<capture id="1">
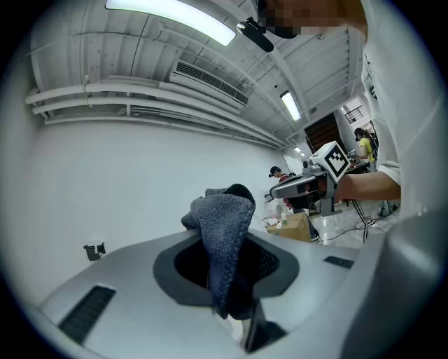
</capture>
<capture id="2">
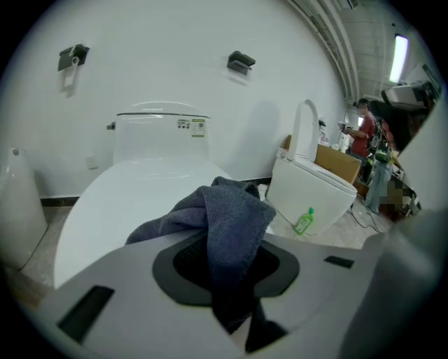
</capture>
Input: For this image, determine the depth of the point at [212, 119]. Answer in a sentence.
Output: The depth is 0.67 meters.
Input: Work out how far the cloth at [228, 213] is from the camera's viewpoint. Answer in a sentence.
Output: The camera is 0.08 meters from the cloth at [228, 213].
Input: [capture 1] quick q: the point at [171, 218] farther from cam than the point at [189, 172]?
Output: No
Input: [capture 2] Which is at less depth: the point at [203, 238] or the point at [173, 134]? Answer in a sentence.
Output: The point at [203, 238] is nearer.
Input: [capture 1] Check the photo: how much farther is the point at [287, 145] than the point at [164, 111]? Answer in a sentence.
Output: It's 2.55 meters deeper.
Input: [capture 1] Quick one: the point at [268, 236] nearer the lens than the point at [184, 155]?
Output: Yes
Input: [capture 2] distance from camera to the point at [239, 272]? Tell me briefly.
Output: 0.06 meters or so.
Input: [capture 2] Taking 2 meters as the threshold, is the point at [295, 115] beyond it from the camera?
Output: No
